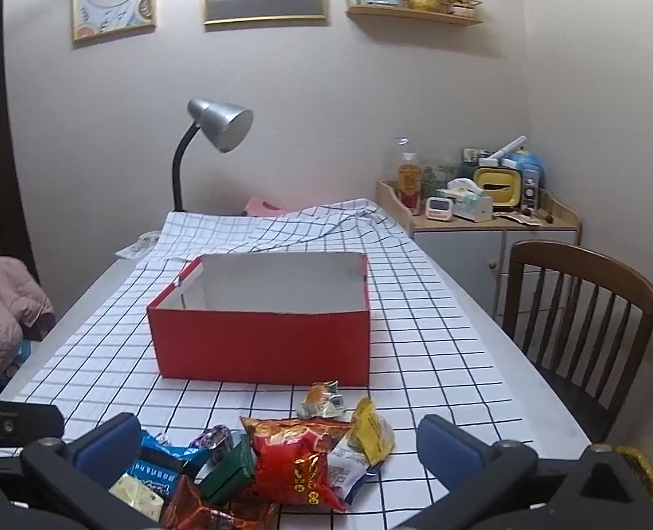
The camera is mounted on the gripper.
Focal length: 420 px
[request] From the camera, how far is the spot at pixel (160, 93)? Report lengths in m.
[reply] It's about 1.214 m away.
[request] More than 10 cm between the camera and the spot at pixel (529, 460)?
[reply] no
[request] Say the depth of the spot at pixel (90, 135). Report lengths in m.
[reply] Maybe 1.216 m.
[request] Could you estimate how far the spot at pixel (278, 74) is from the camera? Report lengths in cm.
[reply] About 125.6 cm.
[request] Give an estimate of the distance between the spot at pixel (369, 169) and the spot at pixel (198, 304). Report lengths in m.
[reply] Straight line: 0.885 m.
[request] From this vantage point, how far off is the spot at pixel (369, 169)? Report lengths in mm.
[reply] Around 1389 mm.
